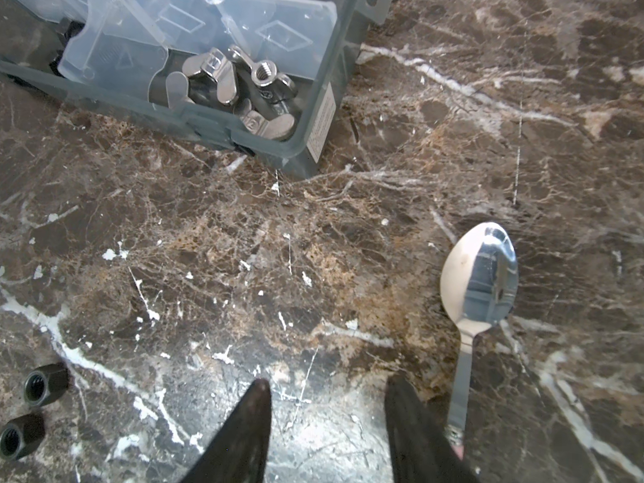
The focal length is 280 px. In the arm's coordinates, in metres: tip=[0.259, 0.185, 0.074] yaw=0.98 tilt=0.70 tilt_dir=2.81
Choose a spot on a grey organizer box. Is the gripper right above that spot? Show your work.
Grey organizer box: at (23, 46)
Going straight down, the gripper lands at: (351, 353)
Offset right in the image ≈ -0.291 m
Offset up in the image ≈ 0.238 m
Image right, in the arm's axes = (cos(yaw), sin(yaw)) = (cos(0.98), sin(0.98)) = (0.557, 0.830)
Image up, in the arm's axes = (-sin(yaw), cos(yaw)) = (-0.830, 0.557)
Move = offset right * image right + offset up * image up = -0.291 * (0.557, 0.830) + 0.238 * (-0.830, 0.557) = (-0.360, -0.109) m
Goal = tip + move = (0.259, 0.185) + (-0.360, -0.109) = (-0.101, 0.076) m
Length of the move = sqrt((-0.360)^2 + (-0.109)^2) = 0.376 m
Lined up (within 0.02 m)? 0.376 >= 0.02, so no
